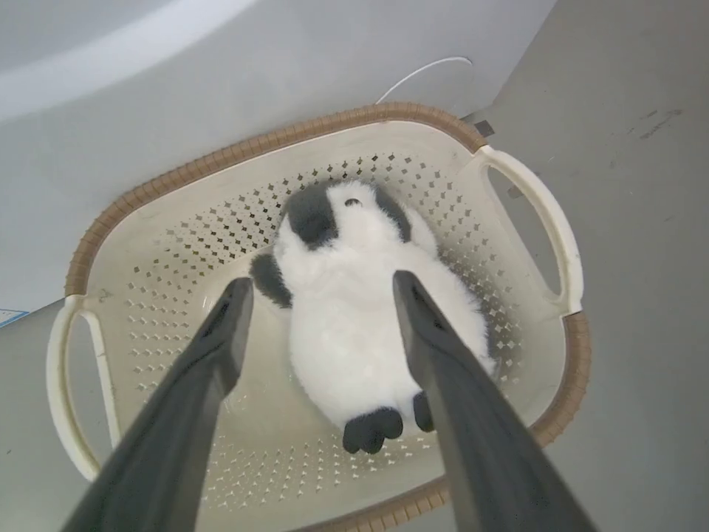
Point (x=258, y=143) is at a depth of 24.8 cm.
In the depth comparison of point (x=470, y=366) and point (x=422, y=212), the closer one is point (x=470, y=366).
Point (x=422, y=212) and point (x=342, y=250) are 10.0 cm apart.
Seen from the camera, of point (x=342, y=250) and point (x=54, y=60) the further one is point (x=342, y=250).
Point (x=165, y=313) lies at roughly 31.2 cm from the camera.
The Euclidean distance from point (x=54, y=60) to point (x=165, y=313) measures 21.6 cm.
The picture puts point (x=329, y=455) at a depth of 28.3 cm.
